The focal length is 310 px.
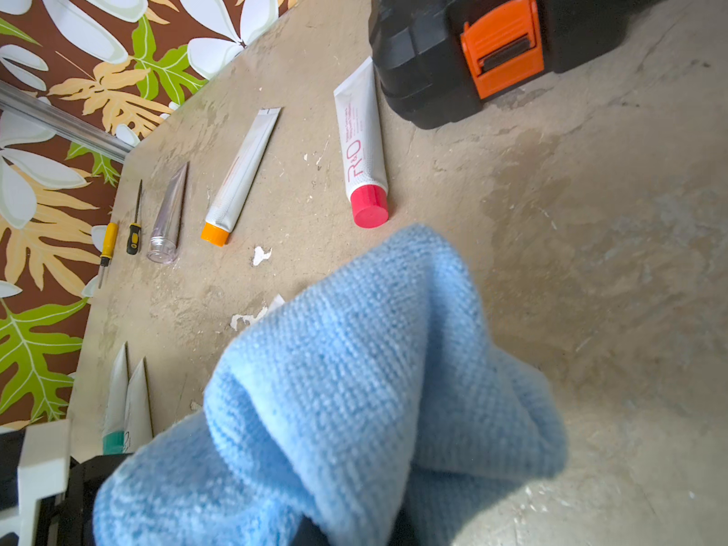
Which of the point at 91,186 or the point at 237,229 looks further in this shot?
the point at 91,186

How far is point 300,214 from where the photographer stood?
30.8cm

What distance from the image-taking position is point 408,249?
0.084 meters

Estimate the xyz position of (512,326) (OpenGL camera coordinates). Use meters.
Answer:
(0.087, -0.029, -0.184)

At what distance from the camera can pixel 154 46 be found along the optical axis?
50.8 centimetres

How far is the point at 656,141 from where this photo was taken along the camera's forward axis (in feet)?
0.543

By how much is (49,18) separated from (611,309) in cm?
80.4

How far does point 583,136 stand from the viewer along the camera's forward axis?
0.184 m

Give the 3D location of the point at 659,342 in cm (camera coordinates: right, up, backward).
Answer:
(13.8, -3.0, -15.0)

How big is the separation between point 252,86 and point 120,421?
0.469 metres

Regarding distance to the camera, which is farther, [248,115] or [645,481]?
[248,115]

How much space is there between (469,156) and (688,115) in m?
0.107

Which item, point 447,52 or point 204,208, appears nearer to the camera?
point 447,52

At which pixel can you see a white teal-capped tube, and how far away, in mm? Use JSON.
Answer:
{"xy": [117, 402], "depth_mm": 421}

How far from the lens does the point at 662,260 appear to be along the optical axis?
155 millimetres

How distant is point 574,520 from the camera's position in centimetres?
15.2

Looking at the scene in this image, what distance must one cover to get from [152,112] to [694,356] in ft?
2.874

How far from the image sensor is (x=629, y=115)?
0.573 ft
